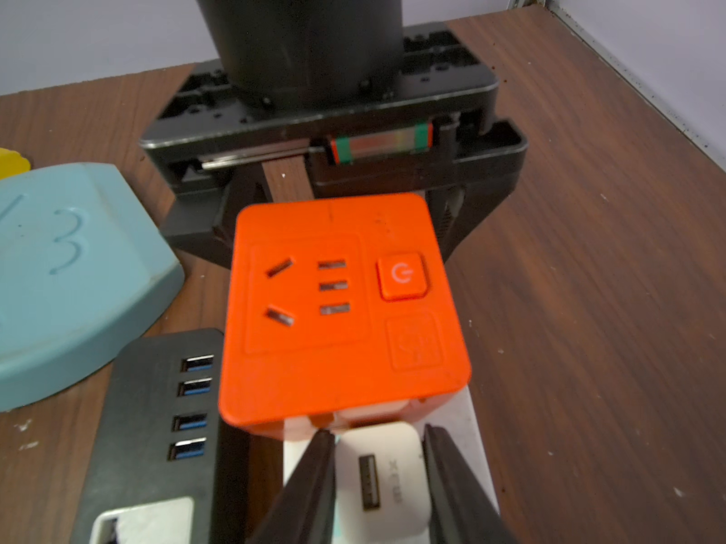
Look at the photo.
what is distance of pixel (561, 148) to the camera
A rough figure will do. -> 258 millimetres
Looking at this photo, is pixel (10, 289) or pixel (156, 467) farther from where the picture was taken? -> pixel (10, 289)
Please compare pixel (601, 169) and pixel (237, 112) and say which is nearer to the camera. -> pixel (237, 112)
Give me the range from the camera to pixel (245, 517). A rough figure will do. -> 132 millimetres
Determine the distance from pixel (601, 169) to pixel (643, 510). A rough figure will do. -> 218 millimetres
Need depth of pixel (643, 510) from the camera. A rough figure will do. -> 136 millimetres
